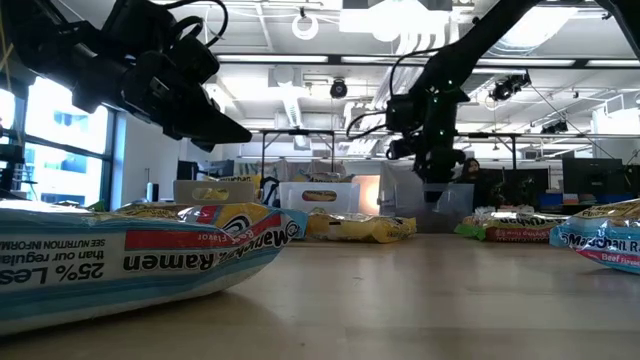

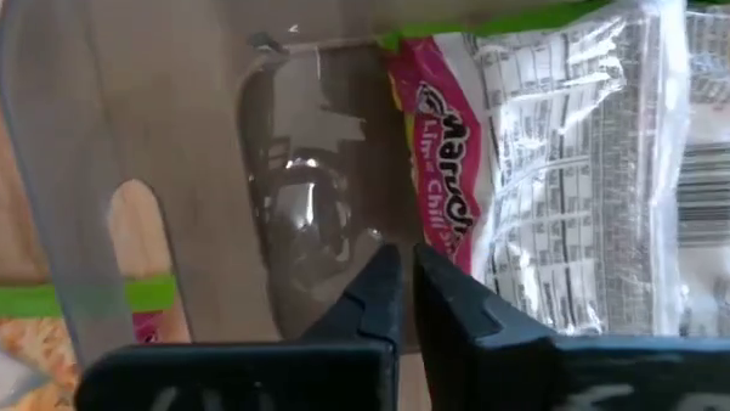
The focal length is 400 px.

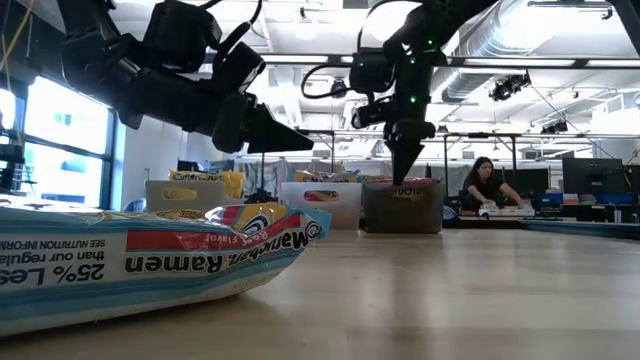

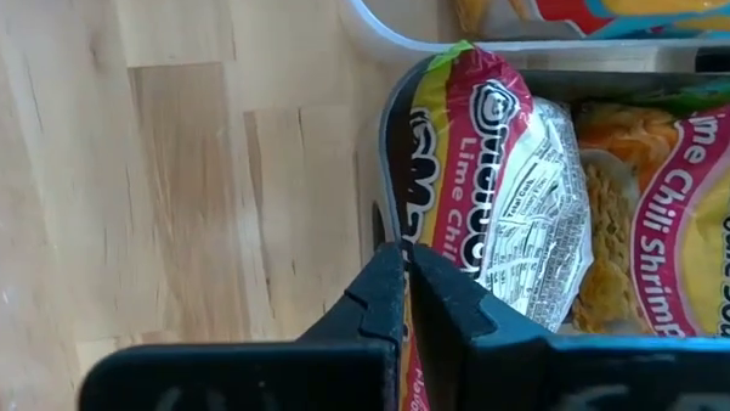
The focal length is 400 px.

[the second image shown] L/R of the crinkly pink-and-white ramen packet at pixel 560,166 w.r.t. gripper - right
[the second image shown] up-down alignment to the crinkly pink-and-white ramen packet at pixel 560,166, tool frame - up 2.2 centimetres
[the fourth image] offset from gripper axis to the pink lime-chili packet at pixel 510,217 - right 2.8 centimetres, up 1.1 centimetres
